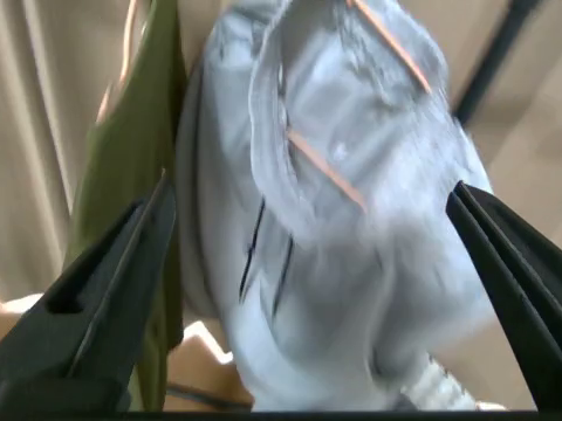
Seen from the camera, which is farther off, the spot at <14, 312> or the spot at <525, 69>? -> The spot at <14, 312>
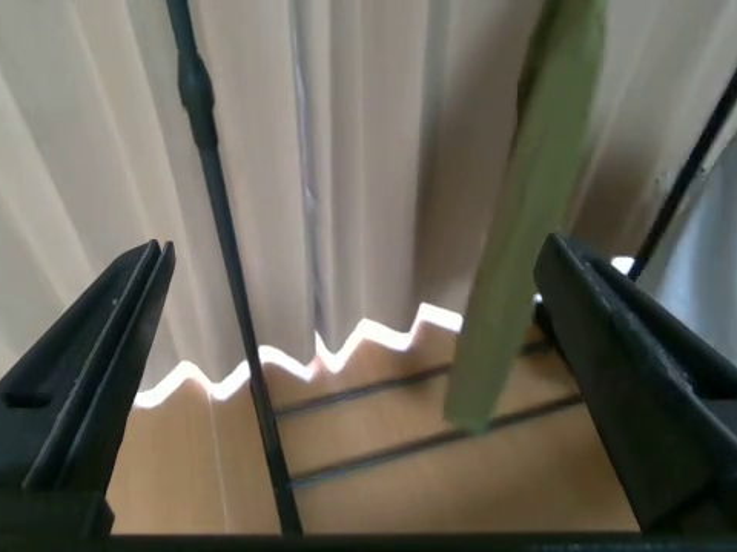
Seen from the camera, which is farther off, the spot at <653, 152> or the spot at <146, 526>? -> The spot at <653, 152>
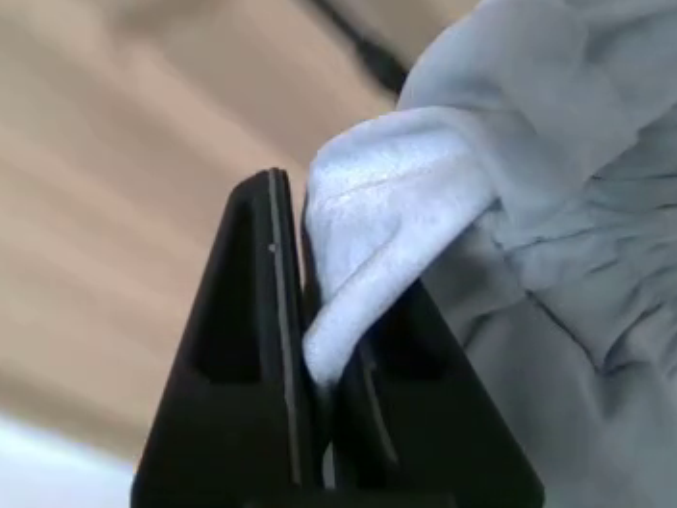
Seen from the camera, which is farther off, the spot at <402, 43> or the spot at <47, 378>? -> The spot at <47, 378>
